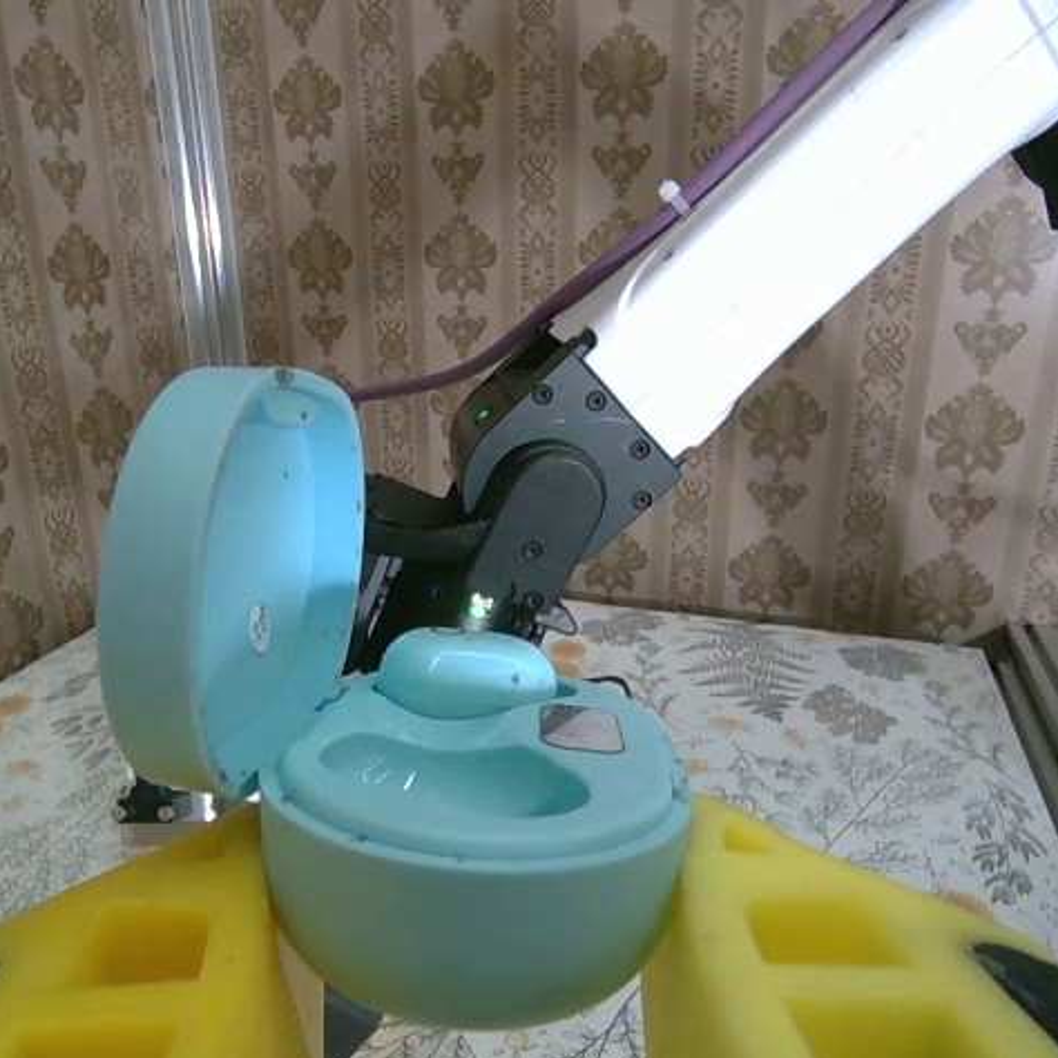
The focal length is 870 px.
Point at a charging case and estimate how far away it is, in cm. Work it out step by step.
Location: (530, 860)
Endpoints: (123, 467), (619, 984)
Size in pixels = √((619 − 123)² + (984 − 467)²) = 716 px
Actual size ≈ 5.6 cm
Depth = focal length × actual size / size in pixels = 870 × 5.6 / 716 = 6.8 cm
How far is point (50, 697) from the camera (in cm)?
63.8
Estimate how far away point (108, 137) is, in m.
0.734
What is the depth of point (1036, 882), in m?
0.431
